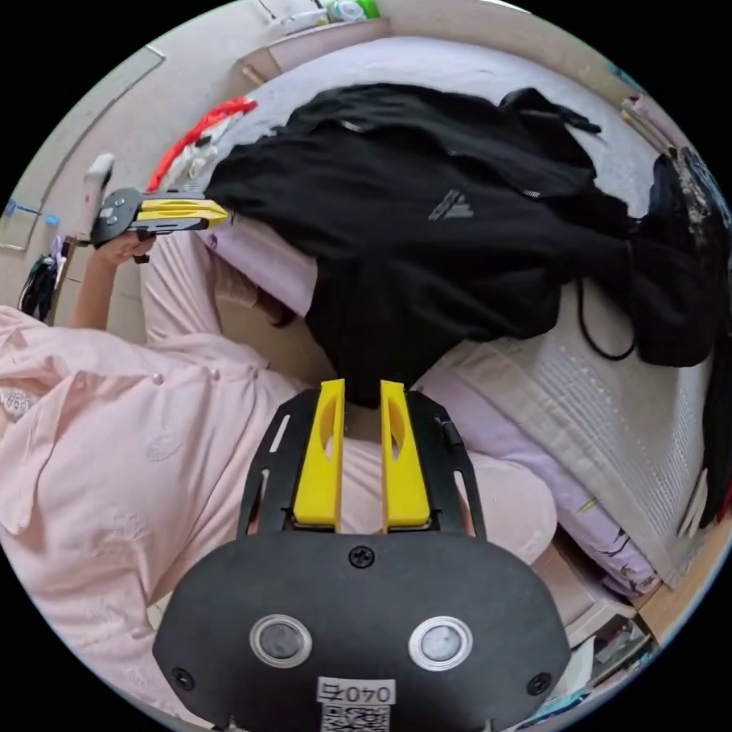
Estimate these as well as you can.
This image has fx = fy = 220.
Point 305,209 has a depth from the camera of 21.1 cm.
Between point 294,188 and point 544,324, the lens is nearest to point 544,324.
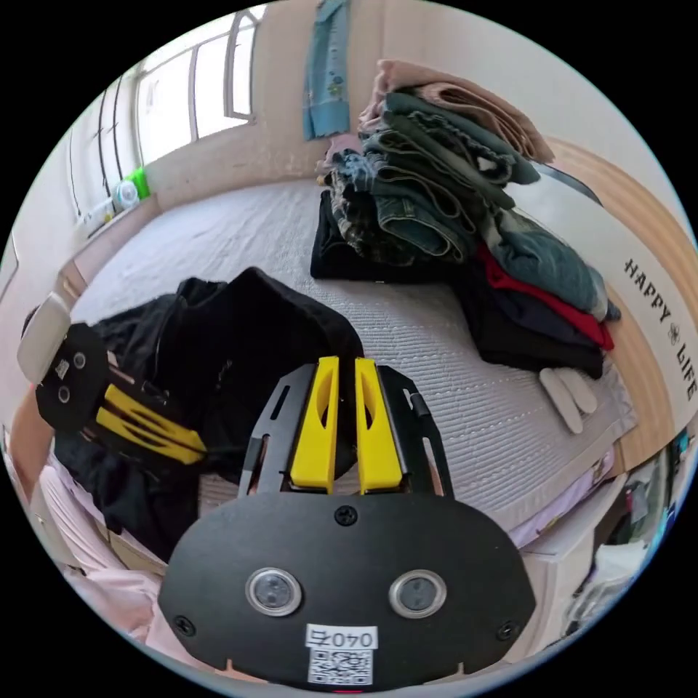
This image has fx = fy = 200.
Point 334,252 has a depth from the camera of 39.6 cm.
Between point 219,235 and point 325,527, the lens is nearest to point 325,527.
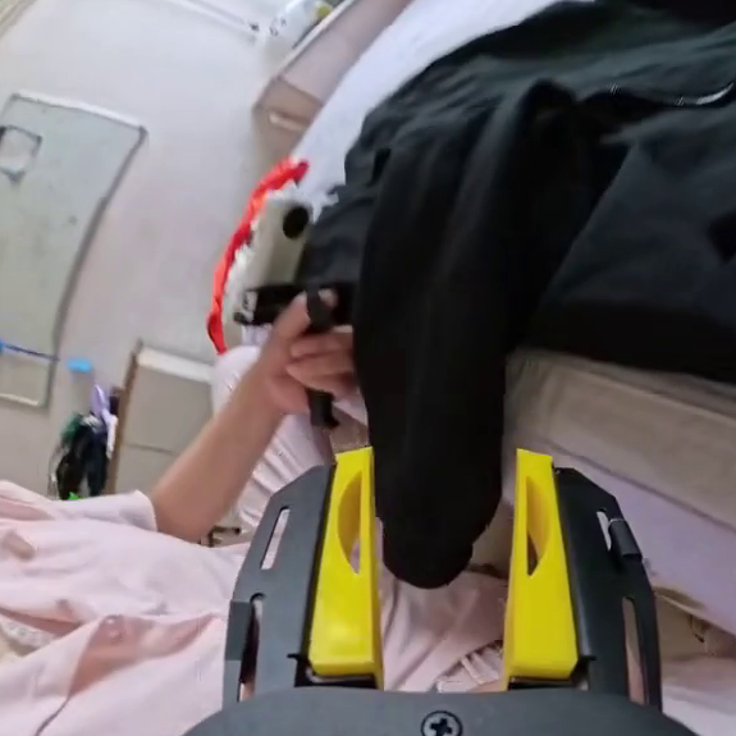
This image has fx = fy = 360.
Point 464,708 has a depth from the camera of 3.5 cm.
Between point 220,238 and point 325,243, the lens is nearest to point 325,243.
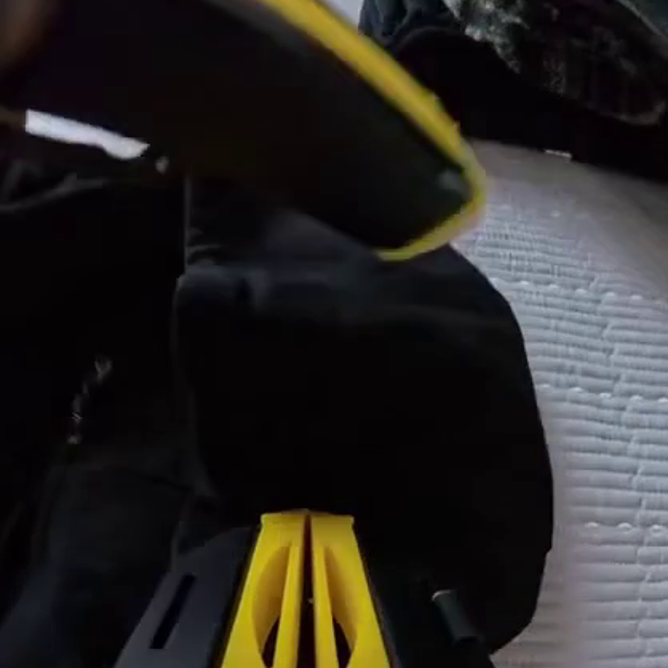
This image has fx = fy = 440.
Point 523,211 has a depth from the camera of 29.4 cm.
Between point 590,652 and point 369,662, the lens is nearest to point 369,662.
